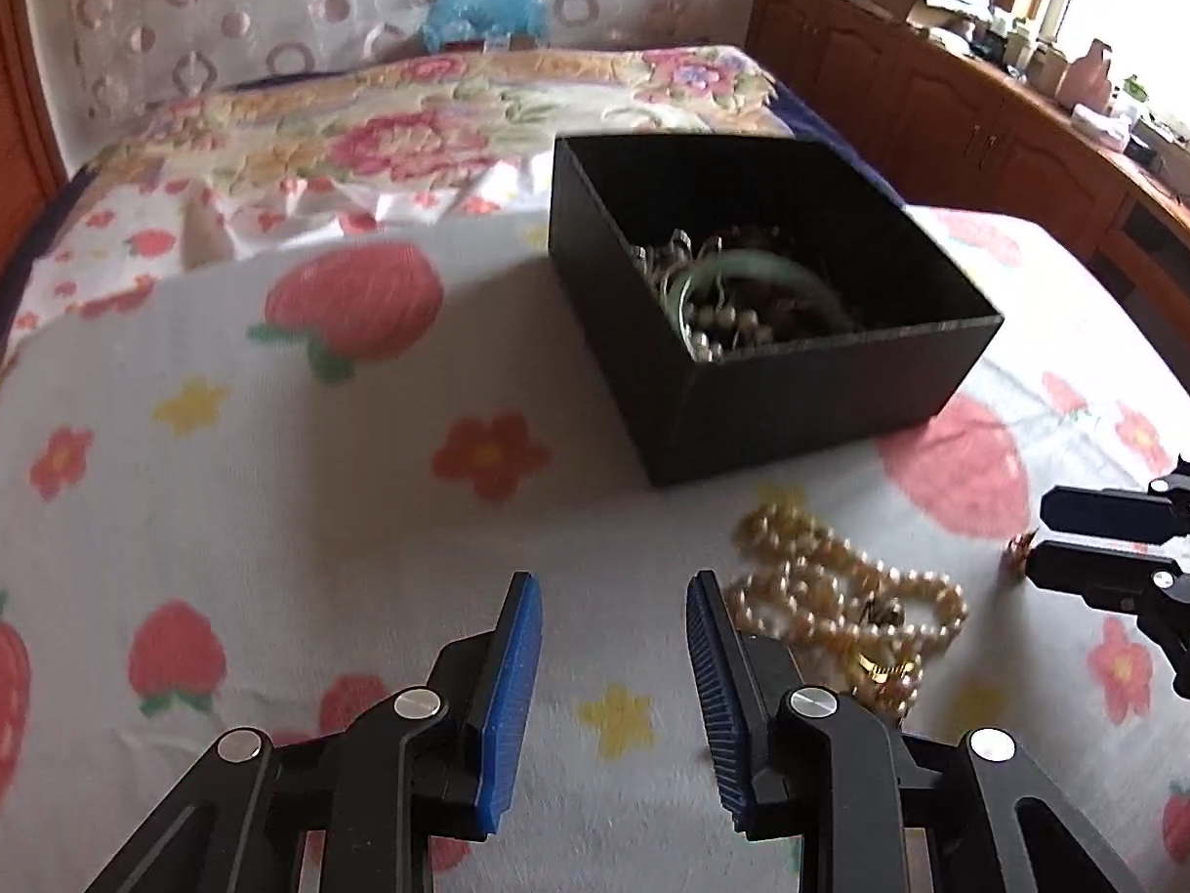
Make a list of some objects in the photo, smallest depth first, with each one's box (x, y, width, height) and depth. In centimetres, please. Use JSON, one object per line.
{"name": "black box", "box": [550, 134, 453, 352], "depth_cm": 15.5}
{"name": "pearl necklace", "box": [723, 503, 245, 222], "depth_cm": 15.5}
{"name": "green bangle", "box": [665, 249, 193, 92], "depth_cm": 21.3}
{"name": "jewelry pile", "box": [631, 227, 227, 134], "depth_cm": 21.6}
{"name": "wooden cabinet", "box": [962, 103, 163, 158], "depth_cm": 104.6}
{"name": "wooden cabinet", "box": [870, 36, 131, 172], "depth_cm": 122.5}
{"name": "wooden cabinet", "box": [804, 11, 90, 147], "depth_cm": 148.8}

